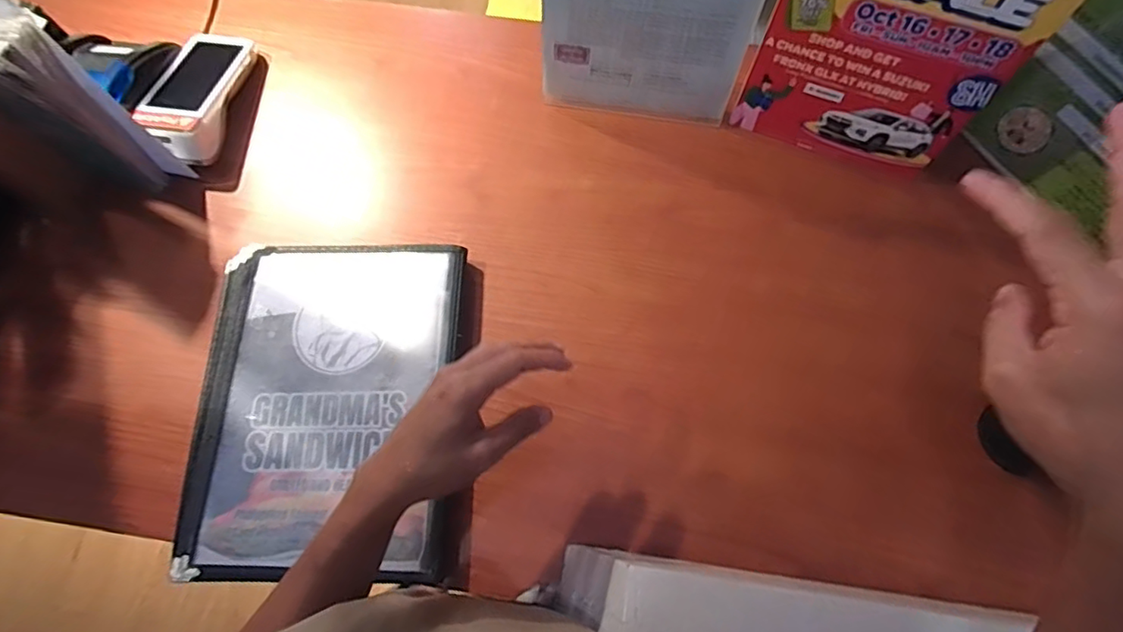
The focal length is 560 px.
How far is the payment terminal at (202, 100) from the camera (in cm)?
63.4
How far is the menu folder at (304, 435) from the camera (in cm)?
53.7
